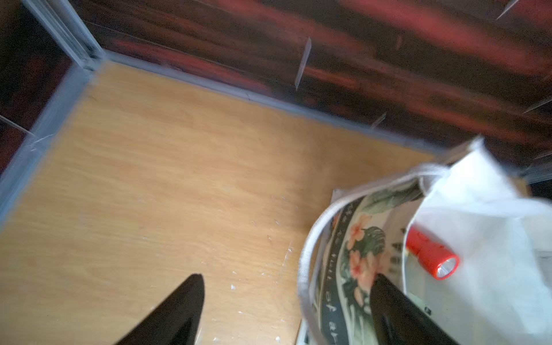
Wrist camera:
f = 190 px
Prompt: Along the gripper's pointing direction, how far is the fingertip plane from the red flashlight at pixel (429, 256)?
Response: It's 14.5 cm.

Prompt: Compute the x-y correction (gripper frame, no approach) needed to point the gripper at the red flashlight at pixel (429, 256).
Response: Shift 22.5 cm right and 15.0 cm down.

